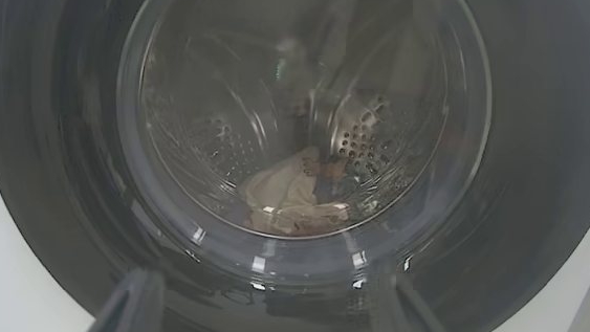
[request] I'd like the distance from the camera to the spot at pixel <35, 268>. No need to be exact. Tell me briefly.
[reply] Approximately 43 cm.
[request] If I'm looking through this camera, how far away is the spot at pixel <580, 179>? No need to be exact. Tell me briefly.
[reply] Maybe 38 cm.
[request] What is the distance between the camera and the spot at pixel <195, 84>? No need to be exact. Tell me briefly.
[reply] Roughly 41 cm from the viewpoint.
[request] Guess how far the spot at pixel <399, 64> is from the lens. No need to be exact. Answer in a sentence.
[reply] Its depth is about 41 cm.
